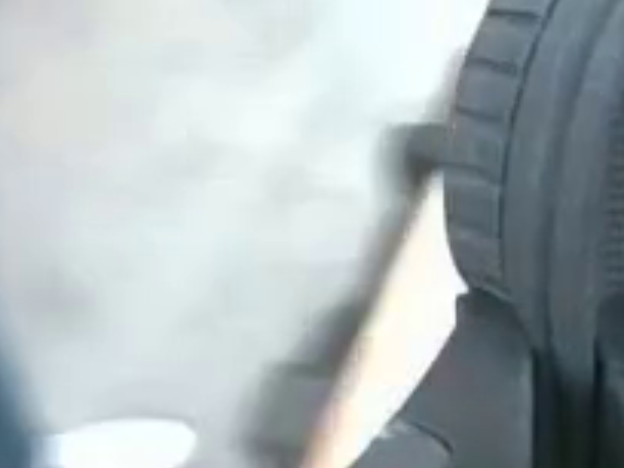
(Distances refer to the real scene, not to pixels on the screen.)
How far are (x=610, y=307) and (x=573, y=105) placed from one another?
0.021 m

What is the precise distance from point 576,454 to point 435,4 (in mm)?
1975

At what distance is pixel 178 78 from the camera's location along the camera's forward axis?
1.994 m

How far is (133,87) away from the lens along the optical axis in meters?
2.005

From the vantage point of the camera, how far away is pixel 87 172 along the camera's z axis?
1891mm

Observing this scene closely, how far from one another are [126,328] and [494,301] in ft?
5.304

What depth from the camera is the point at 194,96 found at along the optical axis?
1958 millimetres

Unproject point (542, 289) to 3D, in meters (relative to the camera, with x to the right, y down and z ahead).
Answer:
(0.022, 0.005, 0.092)

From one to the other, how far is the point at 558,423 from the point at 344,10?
1991 millimetres

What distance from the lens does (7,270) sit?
70.50 inches

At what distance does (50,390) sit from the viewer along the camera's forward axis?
64.66 inches

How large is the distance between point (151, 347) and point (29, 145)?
0.539 m

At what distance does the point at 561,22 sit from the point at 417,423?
0.043 metres

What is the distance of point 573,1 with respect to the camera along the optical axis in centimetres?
9.5

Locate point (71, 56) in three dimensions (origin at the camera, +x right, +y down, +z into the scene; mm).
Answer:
(-479, -364, 2084)

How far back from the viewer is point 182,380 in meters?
1.605

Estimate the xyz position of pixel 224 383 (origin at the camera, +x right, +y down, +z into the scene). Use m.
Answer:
(-0.127, 0.228, 1.586)

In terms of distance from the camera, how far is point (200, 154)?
1866mm
